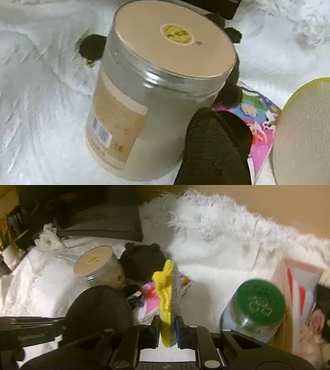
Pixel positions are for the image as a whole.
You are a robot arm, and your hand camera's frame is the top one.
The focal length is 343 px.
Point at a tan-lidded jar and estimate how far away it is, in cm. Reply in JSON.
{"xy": [156, 91], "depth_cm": 17.4}
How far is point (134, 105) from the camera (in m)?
0.183
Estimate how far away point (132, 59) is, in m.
0.168
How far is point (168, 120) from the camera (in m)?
0.190
